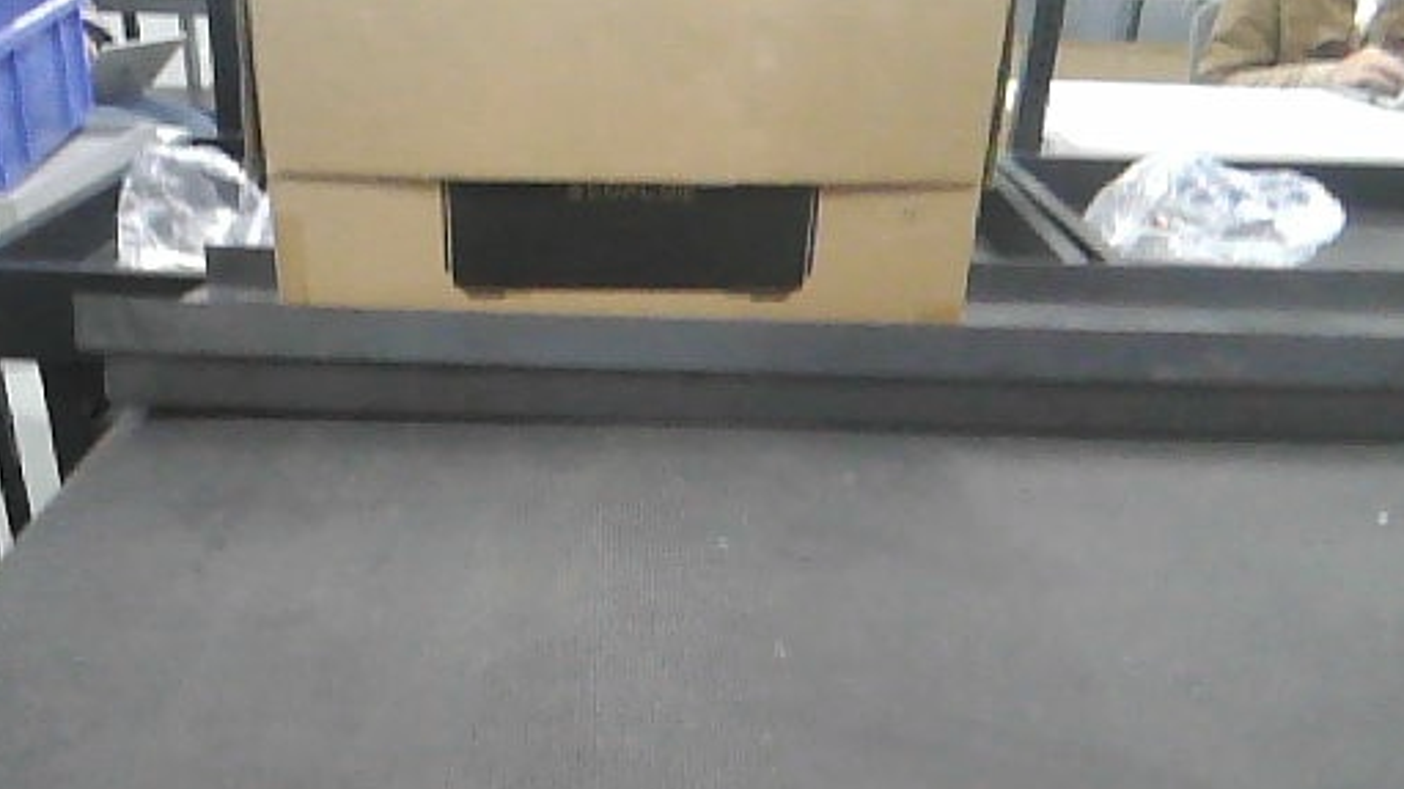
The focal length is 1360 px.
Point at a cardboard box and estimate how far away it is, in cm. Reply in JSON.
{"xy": [625, 133], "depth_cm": 86.6}
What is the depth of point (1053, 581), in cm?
75.5
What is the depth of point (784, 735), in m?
0.623
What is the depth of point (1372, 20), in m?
2.522
